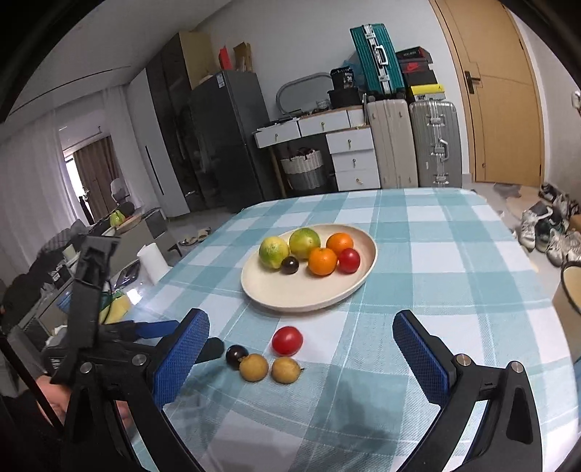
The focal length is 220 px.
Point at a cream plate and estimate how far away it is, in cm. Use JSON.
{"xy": [290, 293], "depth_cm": 28.9}
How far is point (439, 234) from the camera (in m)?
0.316
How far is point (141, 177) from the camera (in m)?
2.504
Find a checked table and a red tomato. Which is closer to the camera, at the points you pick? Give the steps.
Checked table: pixel (454, 261), depth ≈ 25.5 cm
Red tomato: pixel (287, 340), depth ≈ 20.1 cm
Comparison: 20.1 < 25.5
Answer: red tomato
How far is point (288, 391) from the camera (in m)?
0.174
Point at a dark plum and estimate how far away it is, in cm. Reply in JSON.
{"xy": [236, 355], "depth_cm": 20.1}
